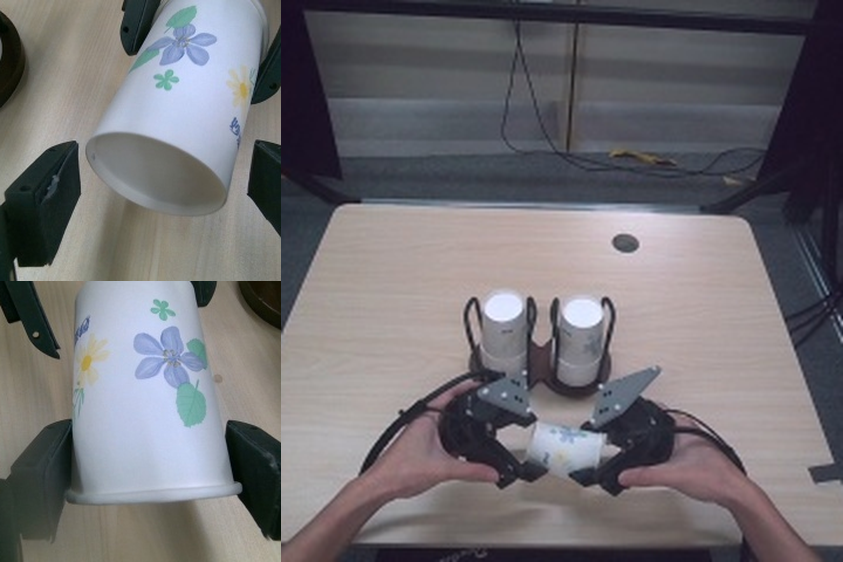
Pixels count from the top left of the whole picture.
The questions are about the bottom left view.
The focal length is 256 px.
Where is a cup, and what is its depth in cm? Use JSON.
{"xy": [143, 398], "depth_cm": 6.5}
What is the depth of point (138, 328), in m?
0.072
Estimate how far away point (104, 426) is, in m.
0.066
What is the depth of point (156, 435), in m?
0.062
